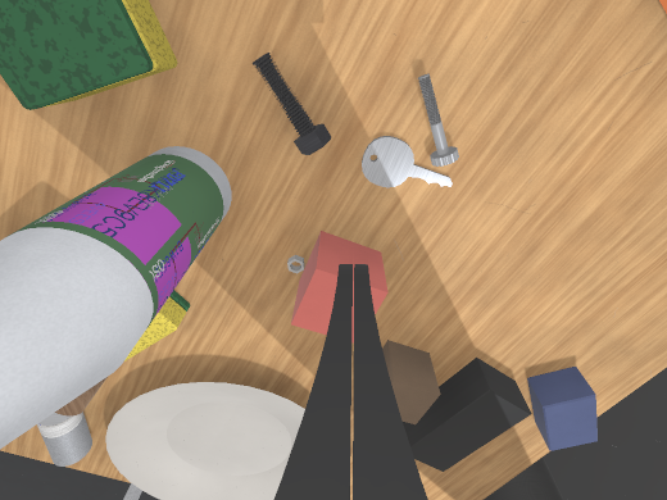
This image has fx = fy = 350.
<question>In the actual world, the block at column 411, row 380 is how far from the bottle at column 37, row 327?</question>
<answer>About 200 millimetres</answer>
<question>What is the distance between the camera and the cube at column 326, row 280?</question>
<answer>About 181 millimetres</answer>
<question>Estimate depth: the nut at column 293, row 267.</question>
<answer>About 224 millimetres</answer>
<question>How far away from the viewer does the bolt at column 296, row 114 sit?</question>
<answer>About 166 millimetres</answer>
<question>Tell me if point column 589, row 167 is nearer to the camera than 260 millimetres. Return a boolean.</question>
<answer>True</answer>
<question>Tell me how far it is between the key at column 395, row 164 and point column 413, row 391.</question>
<answer>About 148 millimetres</answer>
